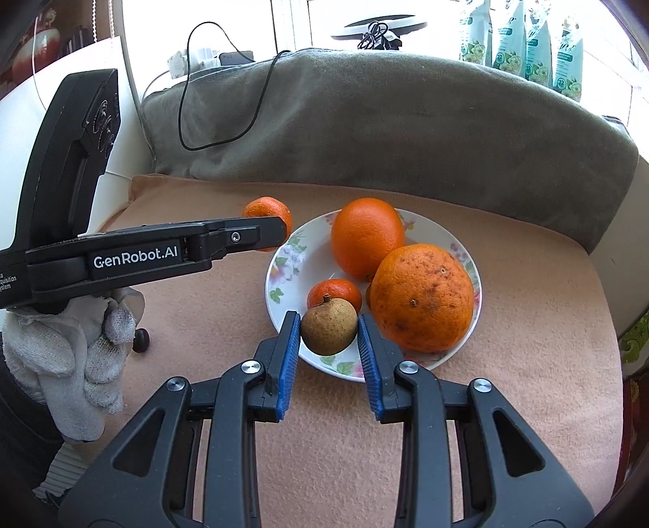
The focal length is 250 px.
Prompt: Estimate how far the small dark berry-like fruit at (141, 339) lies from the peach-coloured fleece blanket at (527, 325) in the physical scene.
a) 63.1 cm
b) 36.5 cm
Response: b) 36.5 cm

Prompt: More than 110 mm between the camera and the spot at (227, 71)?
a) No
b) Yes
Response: b) Yes

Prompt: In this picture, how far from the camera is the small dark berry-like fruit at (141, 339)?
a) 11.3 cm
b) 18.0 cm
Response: b) 18.0 cm

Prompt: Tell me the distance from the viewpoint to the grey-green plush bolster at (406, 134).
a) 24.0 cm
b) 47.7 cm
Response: a) 24.0 cm

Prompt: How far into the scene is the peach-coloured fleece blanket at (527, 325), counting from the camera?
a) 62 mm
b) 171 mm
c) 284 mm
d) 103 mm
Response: b) 171 mm

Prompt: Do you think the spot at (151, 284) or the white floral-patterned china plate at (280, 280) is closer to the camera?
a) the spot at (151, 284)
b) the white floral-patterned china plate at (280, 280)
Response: b) the white floral-patterned china plate at (280, 280)

